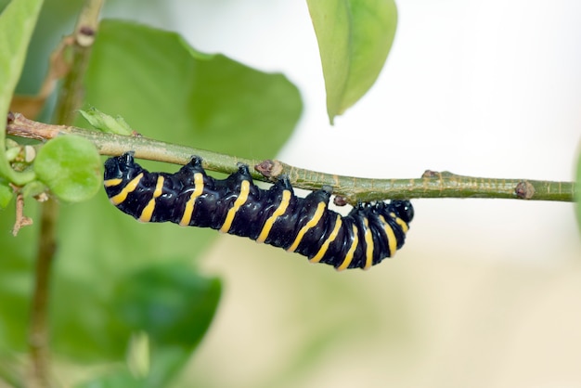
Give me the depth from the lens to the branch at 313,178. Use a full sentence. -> Seen from the camera, the branch at 313,178 lies at a depth of 5.4 inches.
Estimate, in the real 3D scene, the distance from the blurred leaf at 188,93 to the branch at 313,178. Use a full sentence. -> The blurred leaf at 188,93 and the branch at 313,178 sit about 1.7 inches from each other.
